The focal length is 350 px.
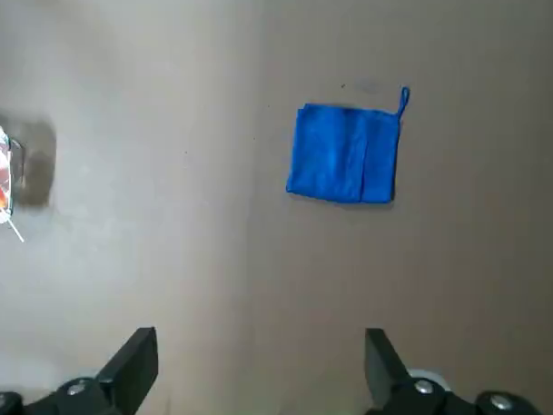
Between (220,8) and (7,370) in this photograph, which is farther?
(7,370)

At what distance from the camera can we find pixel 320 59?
55.6 centimetres

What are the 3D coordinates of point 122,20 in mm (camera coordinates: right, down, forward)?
(-246, -298, 561)

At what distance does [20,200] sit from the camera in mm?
612

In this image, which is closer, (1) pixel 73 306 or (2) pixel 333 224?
(2) pixel 333 224

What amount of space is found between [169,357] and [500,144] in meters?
0.677

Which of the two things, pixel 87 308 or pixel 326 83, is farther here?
pixel 87 308

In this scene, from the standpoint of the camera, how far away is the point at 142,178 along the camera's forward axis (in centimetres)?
59.7

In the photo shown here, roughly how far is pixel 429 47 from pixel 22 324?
0.849m

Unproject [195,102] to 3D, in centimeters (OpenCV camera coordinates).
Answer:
(-13.2, -17.1, 57.4)

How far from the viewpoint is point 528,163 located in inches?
22.13

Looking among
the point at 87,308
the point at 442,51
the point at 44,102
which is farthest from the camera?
the point at 87,308

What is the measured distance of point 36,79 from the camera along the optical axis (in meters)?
0.581

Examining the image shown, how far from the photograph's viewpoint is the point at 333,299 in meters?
0.610

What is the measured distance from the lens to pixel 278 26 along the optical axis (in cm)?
55.1

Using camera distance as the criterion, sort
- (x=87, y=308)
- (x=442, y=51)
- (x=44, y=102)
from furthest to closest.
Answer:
1. (x=87, y=308)
2. (x=44, y=102)
3. (x=442, y=51)

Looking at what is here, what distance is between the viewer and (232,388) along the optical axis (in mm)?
641

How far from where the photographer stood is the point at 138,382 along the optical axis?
125 millimetres

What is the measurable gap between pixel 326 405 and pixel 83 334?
18.24 inches

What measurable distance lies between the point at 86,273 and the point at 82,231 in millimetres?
77

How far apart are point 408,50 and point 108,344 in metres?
0.722

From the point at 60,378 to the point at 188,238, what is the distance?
36.9 cm

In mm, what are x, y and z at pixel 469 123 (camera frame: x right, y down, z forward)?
(310, -136, 558)
